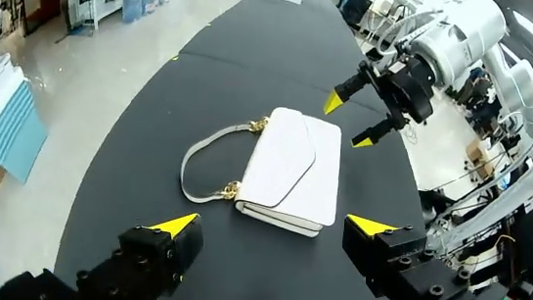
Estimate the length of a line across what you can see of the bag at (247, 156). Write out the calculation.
Real size ≈ 24.3 cm
Endpoints: (198, 142), (337, 184)
Apparent size = √((337 - 198)² + (184 - 142)²) = 145 px
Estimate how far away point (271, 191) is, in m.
0.28
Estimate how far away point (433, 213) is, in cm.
90.0
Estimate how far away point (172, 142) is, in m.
0.34
